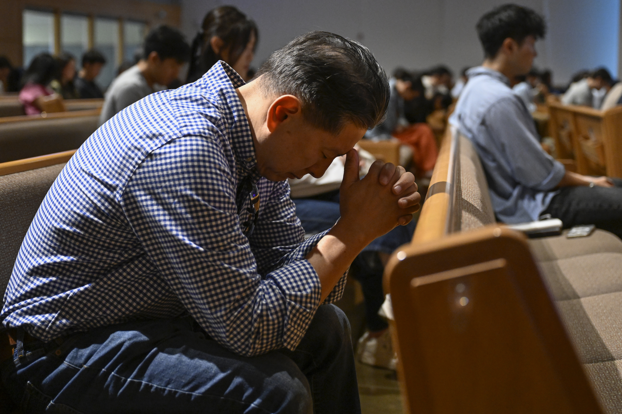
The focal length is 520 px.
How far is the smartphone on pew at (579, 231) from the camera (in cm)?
182.6
